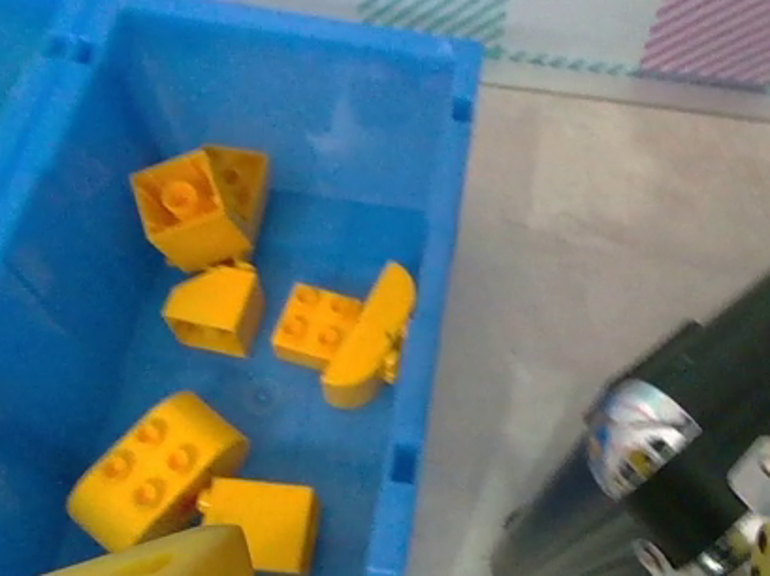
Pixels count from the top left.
Q1. If the camera were rotated 180 degrees about its viewing axis, would the yellow lego at (136, 497) appear to the left of the gripper?
A1. No.

Q2. If rows were numbered upward starting from the bottom edge, which of the yellow lego at (136, 497) or the yellow brick at (211, 309) would be in a higher-numbered row?
A2. The yellow brick.

